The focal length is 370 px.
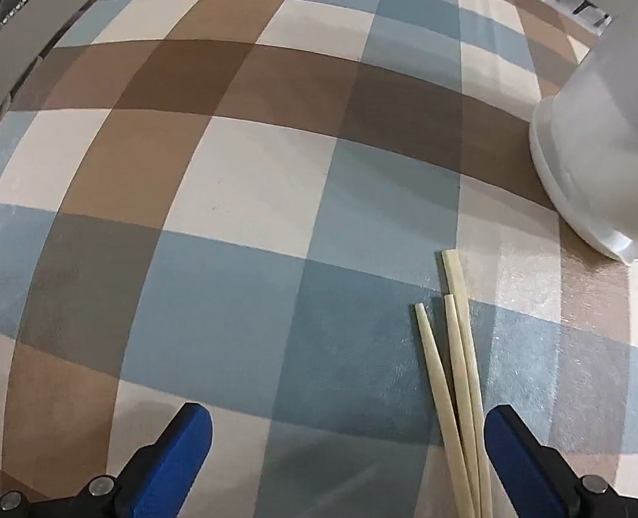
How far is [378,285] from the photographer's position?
0.14 metres

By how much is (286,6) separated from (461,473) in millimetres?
287

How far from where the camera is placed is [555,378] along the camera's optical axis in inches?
5.43

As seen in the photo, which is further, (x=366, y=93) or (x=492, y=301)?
(x=366, y=93)

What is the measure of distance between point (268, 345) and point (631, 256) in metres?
0.19

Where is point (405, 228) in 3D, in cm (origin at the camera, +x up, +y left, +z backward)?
(1.4, -3.7, -15.5)

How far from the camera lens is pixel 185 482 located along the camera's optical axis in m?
0.09

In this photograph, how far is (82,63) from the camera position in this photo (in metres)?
0.18

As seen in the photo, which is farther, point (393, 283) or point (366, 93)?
point (366, 93)

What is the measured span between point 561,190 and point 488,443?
13.1 centimetres

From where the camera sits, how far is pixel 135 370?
124 mm

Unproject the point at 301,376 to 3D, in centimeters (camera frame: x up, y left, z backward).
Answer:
(-4.3, 0.7, -13.0)

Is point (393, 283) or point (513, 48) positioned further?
point (513, 48)

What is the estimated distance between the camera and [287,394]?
127 mm

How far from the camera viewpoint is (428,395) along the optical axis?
13.1cm

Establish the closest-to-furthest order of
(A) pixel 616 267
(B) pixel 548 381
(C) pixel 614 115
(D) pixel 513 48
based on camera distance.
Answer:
(C) pixel 614 115 → (B) pixel 548 381 → (A) pixel 616 267 → (D) pixel 513 48

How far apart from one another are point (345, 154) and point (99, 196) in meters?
0.12

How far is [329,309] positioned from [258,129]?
9.2 centimetres

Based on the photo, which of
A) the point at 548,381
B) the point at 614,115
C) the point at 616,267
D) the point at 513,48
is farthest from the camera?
the point at 513,48

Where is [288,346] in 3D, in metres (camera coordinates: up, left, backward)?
(-0.032, 0.011, -0.133)

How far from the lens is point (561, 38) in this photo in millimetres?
251

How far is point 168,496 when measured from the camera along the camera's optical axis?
7.4 cm

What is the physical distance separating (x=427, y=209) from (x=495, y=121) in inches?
3.35
